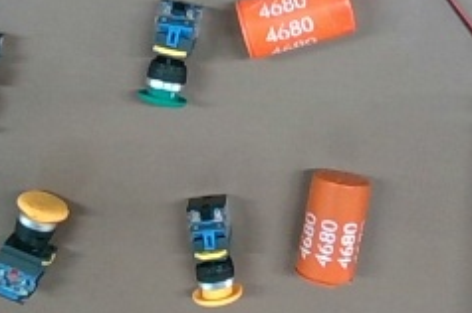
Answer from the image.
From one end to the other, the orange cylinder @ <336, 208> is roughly 8.4 cm.
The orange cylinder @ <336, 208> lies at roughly 56.8 cm from the camera.
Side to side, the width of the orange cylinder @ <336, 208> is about 4.4 cm.
